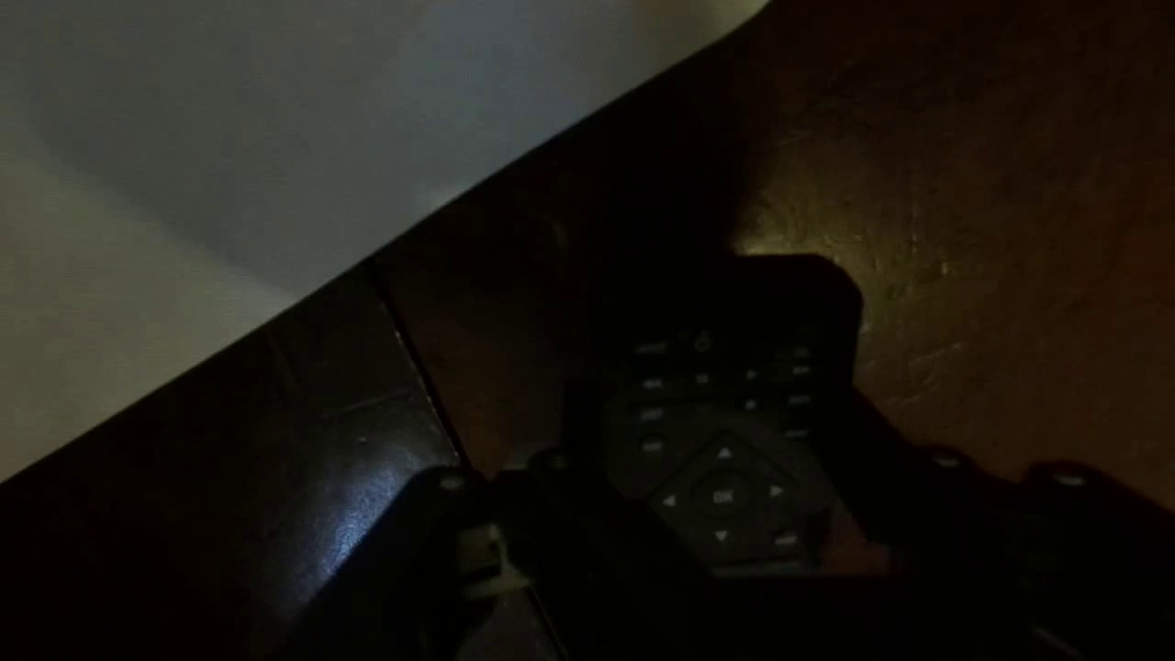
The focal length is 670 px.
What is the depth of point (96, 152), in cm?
14.3
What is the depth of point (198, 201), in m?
0.150
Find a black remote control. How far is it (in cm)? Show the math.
Pixel: (703, 411)
Endpoints: (575, 385), (829, 425)
Size in the image = √((829 − 575)² + (425 − 385)²) = 257 px
Physical size ≈ 6.0 cm
Distance = focal length × physical size ÷ size in the image = 670 × 6.0 ÷ 257 = 15.6 cm
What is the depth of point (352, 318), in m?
0.170
